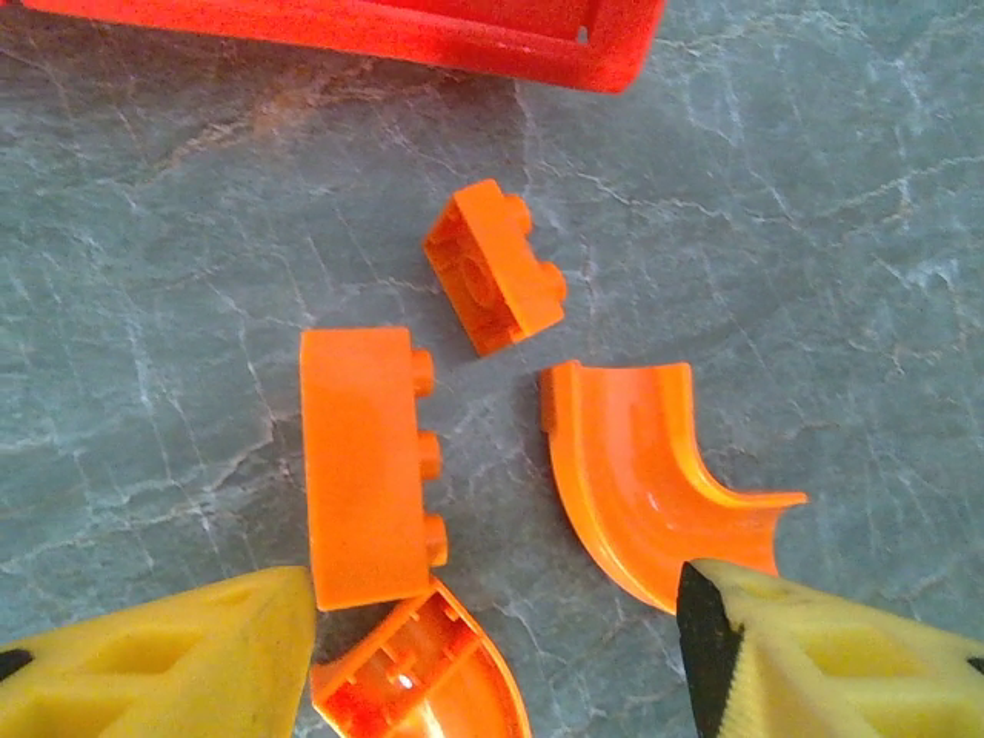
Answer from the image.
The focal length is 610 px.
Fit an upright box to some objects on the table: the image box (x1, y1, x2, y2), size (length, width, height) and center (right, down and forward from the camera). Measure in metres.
orange toy brick: [423, 180, 566, 355], [0.031, 0.015, 0.031], [0.000, -0.021, 0.135] m

